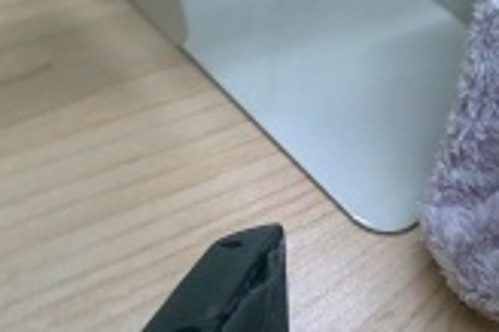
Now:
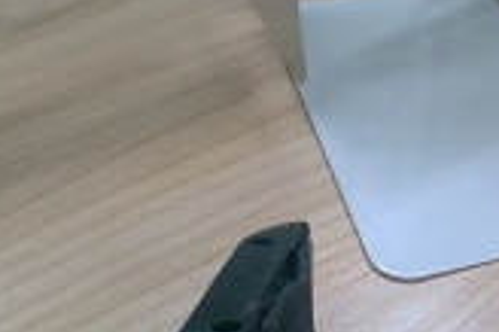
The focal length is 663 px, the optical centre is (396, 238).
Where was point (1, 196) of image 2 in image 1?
out of view
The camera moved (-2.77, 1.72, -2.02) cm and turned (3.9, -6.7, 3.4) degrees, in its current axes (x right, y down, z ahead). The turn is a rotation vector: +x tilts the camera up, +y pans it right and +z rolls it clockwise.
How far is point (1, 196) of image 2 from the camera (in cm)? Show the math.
Same point in image 1: out of view, so can't triangulate
Depth ~ 17.3 cm
